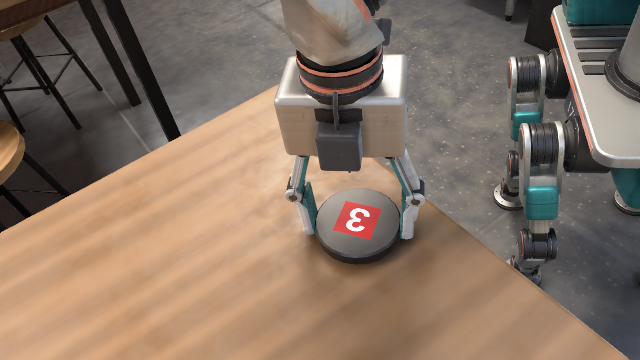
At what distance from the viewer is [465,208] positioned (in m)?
1.434

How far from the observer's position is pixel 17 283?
0.521 m

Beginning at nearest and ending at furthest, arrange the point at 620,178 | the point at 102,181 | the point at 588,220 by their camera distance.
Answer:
the point at 102,181, the point at 620,178, the point at 588,220

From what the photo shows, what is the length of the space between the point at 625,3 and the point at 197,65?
5.315 ft

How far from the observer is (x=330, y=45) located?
312 mm

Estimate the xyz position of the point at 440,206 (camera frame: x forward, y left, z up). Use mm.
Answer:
(1450, -358, -79)

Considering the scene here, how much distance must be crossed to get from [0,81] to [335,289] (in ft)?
7.694

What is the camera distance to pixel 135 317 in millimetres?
477

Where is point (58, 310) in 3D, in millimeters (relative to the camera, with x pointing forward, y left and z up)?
(492, 264, -132)

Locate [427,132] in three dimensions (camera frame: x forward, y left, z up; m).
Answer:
(1.665, -0.366, 0.162)

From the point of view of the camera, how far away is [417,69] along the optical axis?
6.253ft

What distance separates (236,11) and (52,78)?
2.931 ft

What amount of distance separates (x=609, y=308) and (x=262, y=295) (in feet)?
3.465

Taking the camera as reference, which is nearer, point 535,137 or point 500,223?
point 535,137

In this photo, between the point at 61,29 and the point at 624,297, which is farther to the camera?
the point at 61,29

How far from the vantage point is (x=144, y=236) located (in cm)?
54.3

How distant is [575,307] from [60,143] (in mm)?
1807

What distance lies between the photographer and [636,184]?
2.786 feet

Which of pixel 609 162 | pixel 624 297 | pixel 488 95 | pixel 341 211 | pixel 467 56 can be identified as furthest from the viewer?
pixel 467 56

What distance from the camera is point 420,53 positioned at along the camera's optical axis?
197.4 cm

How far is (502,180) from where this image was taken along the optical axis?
1.398 meters

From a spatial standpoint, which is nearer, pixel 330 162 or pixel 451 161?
pixel 330 162

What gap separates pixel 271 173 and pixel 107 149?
4.684 ft
